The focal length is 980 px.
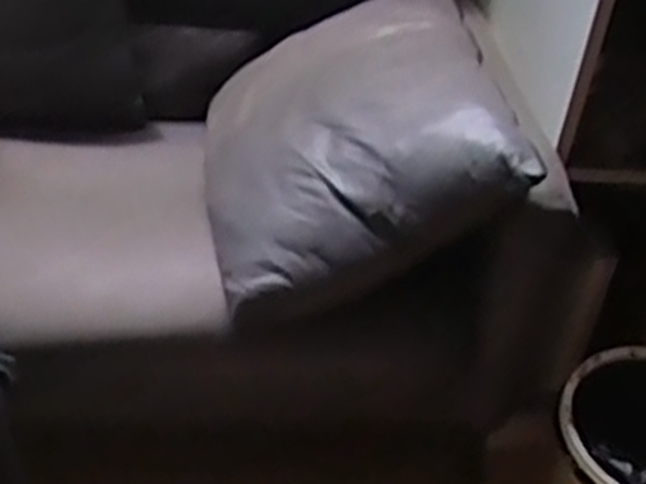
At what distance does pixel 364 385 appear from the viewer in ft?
3.914

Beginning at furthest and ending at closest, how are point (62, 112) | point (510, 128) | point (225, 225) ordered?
1. point (62, 112)
2. point (225, 225)
3. point (510, 128)

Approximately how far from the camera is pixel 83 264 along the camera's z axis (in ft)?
3.808

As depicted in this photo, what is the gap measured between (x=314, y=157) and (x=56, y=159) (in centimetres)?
38.3

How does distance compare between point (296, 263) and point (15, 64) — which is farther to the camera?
point (15, 64)

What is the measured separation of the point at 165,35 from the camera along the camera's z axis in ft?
4.305

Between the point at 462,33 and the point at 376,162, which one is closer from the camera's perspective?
the point at 376,162

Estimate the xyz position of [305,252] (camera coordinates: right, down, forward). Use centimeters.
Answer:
(-1.8, 1.1, 103.7)

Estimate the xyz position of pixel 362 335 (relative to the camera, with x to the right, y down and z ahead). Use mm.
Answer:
(47, 111, 1155)

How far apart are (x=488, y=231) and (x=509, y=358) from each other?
245mm

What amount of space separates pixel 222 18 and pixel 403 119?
719 mm

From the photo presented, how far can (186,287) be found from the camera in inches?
43.23

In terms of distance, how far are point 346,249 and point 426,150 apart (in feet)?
0.441

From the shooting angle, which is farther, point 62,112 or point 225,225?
point 62,112

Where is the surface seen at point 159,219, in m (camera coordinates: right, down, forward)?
(-0.206, -0.028, 1.226)

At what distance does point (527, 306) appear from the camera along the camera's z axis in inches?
46.26

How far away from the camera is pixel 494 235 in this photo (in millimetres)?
1060

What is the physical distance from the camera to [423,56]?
110.7cm

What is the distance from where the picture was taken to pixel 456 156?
99.5 centimetres

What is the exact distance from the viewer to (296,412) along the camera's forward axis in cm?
119.9

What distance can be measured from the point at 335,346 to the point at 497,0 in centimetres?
49.8

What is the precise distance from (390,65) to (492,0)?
0.913 feet

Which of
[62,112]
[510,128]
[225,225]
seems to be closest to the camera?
[510,128]
